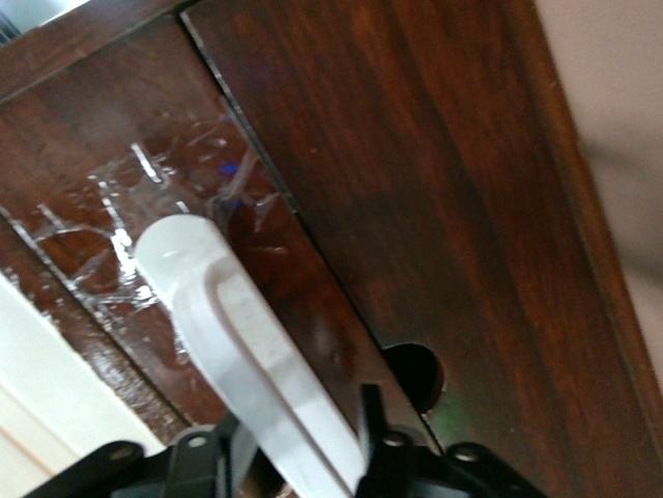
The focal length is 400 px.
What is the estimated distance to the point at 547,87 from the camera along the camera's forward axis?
157 millimetres

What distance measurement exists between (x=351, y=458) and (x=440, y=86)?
0.144m

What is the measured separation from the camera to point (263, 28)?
0.129m

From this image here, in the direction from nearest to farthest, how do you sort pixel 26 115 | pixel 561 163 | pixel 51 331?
pixel 26 115
pixel 51 331
pixel 561 163

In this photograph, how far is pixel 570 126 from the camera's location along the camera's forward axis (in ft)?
0.541

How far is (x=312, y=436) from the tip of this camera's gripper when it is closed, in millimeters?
23

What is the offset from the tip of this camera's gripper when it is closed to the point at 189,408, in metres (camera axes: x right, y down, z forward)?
(-0.049, 0.012, 0.004)

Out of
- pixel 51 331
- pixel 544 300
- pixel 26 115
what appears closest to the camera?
pixel 26 115

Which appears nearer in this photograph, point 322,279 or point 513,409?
point 322,279

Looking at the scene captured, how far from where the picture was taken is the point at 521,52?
0.151 m

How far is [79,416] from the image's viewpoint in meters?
0.159

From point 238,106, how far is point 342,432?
0.124m

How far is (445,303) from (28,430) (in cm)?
17.8

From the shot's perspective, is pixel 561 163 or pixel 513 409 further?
pixel 513 409

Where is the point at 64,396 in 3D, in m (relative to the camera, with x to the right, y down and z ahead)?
(-0.105, 0.056, 0.156)

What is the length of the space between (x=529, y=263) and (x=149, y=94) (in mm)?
167

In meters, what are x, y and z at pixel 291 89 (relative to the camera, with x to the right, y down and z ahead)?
(-0.015, -0.056, 0.137)

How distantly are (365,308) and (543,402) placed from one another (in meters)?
0.118

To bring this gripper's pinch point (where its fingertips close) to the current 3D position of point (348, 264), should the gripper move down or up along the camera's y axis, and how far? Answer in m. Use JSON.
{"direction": "up", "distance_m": 0.049}

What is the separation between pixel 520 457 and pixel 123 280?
216 mm

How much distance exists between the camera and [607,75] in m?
0.140

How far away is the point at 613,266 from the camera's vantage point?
19.0 cm

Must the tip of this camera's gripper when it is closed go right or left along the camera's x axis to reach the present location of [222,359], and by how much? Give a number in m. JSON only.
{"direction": "left", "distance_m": 0.021}

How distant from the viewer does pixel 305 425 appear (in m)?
0.144

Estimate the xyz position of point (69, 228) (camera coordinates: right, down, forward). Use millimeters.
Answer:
(-90, -9, 136)

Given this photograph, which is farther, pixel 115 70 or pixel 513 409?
pixel 513 409

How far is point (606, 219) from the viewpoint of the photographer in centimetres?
18.1
